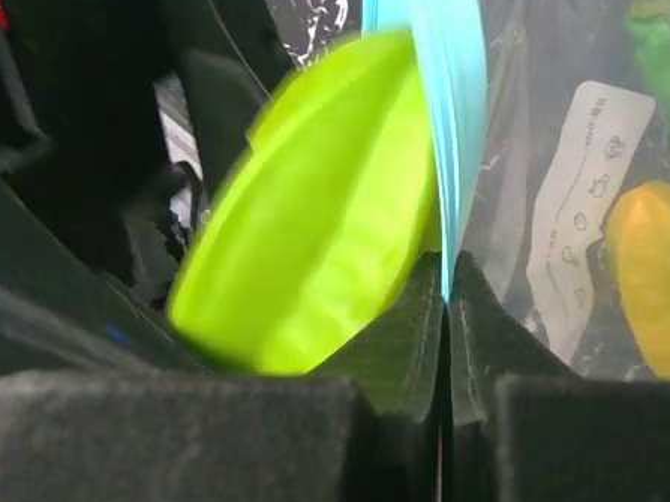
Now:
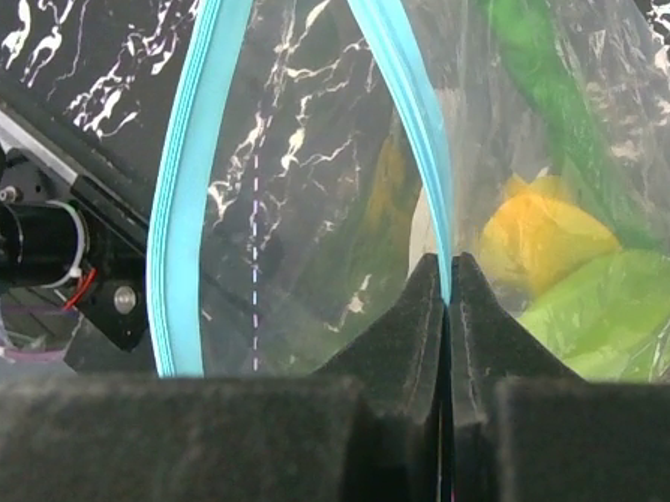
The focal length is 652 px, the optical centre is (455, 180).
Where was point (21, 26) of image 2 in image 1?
hidden
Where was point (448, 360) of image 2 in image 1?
on the gripper
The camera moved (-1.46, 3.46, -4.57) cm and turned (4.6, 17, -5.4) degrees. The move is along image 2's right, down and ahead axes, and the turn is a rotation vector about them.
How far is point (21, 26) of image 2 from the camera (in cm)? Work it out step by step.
Same point in image 1: hidden, so can't triangulate
Depth ≈ 54.3 cm
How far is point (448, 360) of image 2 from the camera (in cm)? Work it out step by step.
Same point in image 1: it moves with the camera, so can't triangulate
Depth ≈ 9.0 cm
